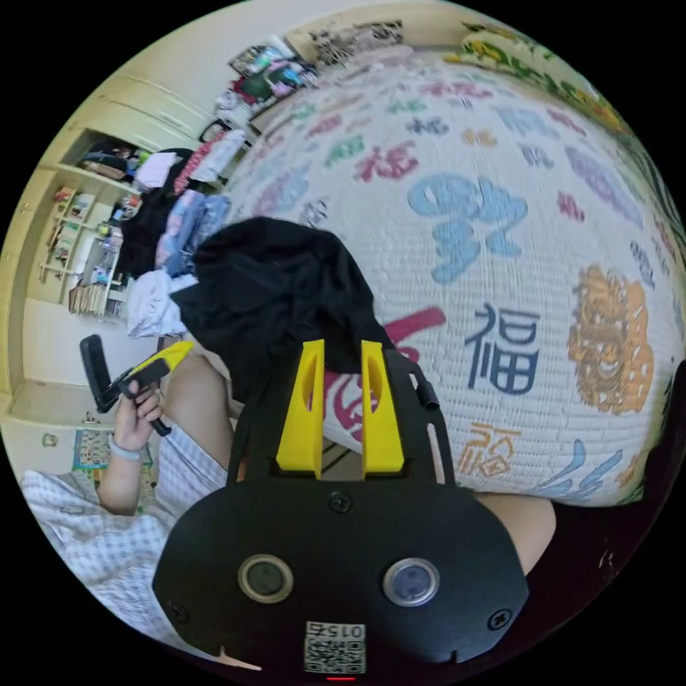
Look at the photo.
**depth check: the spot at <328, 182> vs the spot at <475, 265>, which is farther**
The spot at <328, 182>.

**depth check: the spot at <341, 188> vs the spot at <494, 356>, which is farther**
The spot at <341, 188>.

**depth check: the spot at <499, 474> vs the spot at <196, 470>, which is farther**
The spot at <196, 470>.

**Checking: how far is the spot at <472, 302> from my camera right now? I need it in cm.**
16.0 cm.

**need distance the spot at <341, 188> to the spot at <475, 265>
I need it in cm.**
23.3 cm.

